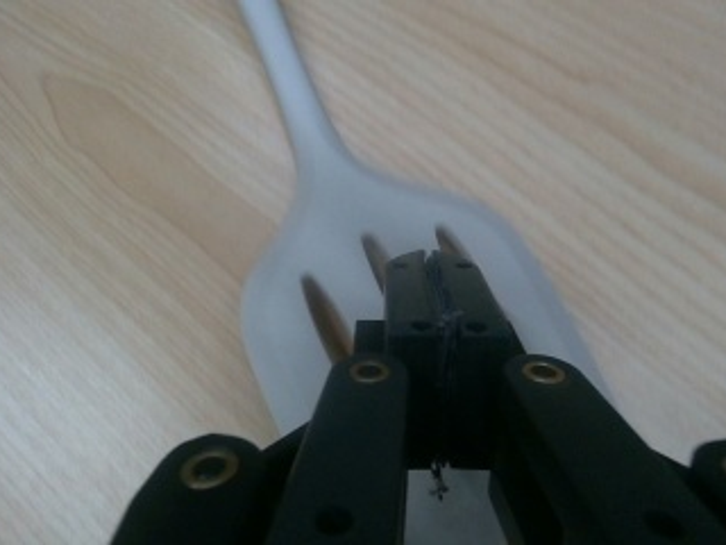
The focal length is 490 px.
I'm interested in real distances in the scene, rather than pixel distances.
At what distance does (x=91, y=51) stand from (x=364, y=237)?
4.93 inches

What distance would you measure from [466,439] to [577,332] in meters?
0.08

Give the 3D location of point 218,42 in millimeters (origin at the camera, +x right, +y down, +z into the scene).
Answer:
(-53, -86, 185)

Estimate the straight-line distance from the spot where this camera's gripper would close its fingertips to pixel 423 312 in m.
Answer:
0.03

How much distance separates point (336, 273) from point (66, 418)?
8.0 centimetres

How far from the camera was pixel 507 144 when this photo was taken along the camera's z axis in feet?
0.56

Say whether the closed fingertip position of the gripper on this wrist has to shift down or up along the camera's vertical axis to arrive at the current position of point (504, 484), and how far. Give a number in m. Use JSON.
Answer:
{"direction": "down", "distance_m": 0.025}

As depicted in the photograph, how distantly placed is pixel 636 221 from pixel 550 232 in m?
0.03

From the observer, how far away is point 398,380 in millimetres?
72

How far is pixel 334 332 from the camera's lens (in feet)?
0.42

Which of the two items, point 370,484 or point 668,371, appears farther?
point 668,371

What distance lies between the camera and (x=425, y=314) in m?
0.09

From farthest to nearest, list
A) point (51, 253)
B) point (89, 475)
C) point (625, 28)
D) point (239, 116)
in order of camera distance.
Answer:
point (625, 28)
point (239, 116)
point (51, 253)
point (89, 475)

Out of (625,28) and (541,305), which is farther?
(625,28)

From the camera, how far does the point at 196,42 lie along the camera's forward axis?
0.604 feet

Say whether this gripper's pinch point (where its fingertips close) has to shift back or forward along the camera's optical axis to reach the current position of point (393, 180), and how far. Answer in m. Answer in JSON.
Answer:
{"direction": "forward", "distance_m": 0.050}

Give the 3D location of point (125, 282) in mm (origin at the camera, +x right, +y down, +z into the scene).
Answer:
(-69, 3, 146)

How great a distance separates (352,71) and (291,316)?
0.10 meters

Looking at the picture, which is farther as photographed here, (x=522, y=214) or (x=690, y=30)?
(x=690, y=30)

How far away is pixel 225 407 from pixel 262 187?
69 millimetres

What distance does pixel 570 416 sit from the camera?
0.06 m

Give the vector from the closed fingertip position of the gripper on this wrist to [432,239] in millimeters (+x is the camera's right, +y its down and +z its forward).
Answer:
(9, -16, 39)

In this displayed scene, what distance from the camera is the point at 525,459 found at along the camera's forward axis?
0.211 ft

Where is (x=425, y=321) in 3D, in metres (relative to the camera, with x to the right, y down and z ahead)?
(0.011, 0.008, 0.083)

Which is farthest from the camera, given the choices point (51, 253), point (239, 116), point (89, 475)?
point (239, 116)

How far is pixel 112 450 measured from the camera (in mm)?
128

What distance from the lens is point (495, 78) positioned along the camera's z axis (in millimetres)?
181
